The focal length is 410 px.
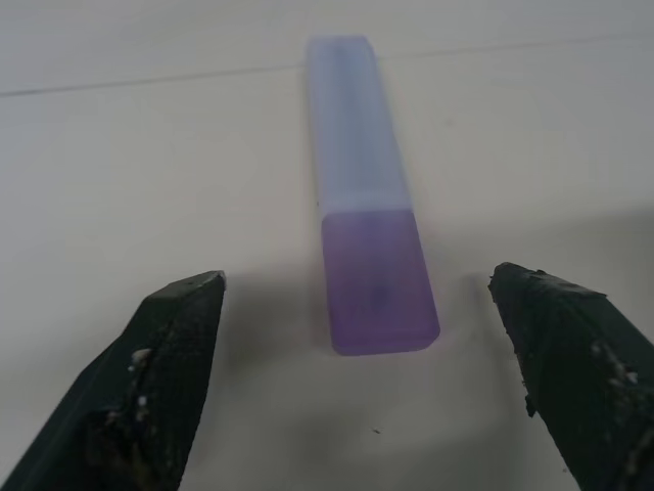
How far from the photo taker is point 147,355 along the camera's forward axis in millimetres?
64

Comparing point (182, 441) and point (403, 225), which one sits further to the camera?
point (403, 225)

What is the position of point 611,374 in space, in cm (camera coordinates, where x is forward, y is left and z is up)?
(6.1, -4.4, -2.0)

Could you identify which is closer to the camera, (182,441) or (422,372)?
(182,441)

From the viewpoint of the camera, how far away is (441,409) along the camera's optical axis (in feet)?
0.335

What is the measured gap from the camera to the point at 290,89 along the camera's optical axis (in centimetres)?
16.7

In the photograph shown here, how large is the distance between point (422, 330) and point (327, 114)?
0.267 ft

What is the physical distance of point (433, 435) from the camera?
9.9 cm

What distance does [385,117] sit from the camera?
0.142m

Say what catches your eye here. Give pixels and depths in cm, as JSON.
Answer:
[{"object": "purple marker", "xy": [370, 194], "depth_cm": 11.9}]

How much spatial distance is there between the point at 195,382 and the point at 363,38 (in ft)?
0.483

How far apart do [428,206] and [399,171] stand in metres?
0.017

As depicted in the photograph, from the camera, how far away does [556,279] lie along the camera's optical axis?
8.4 cm

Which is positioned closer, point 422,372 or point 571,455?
point 571,455

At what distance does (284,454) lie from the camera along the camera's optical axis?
96mm

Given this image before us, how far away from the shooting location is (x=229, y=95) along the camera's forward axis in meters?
0.165

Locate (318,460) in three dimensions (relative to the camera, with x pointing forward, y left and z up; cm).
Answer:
(9.7, 0.2, -5.2)
